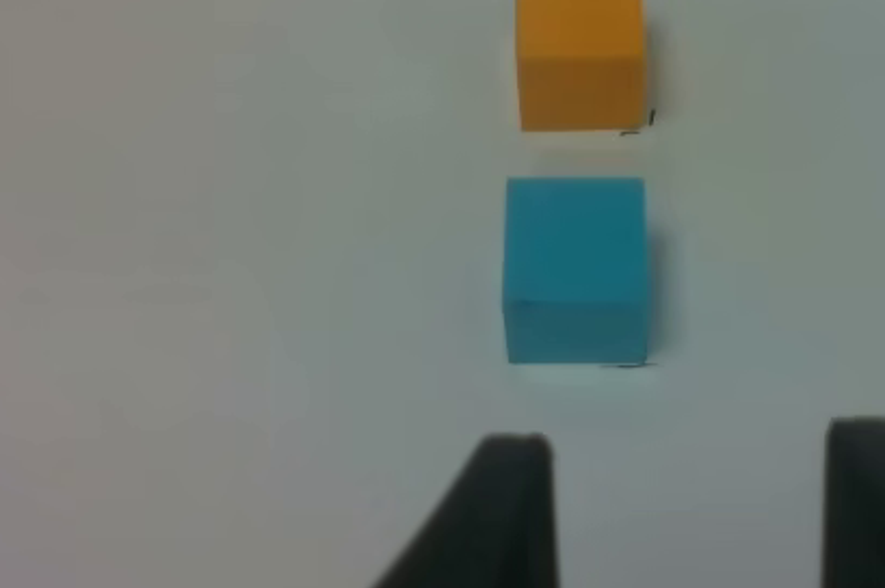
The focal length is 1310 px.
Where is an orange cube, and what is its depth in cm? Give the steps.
Pixel: (578, 7)
Endpoints: (516, 46), (645, 46)
Apparent size = 645 - 516 = 129 px
True size ≈ 4.1 cm
Depth = focal length · true size / apparent size = 1310 · 4.1 / 129 = 41.6 cm
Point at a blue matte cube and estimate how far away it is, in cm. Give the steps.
Pixel: (574, 232)
Endpoints: (576, 180), (576, 362)
Apparent size = 362 - 180 = 182 px
True size ≈ 5.3 cm
Depth = focal length · true size / apparent size = 1310 · 5.3 / 182 = 38.1 cm
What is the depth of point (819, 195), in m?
0.430
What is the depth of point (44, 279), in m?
0.404
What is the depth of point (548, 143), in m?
0.439
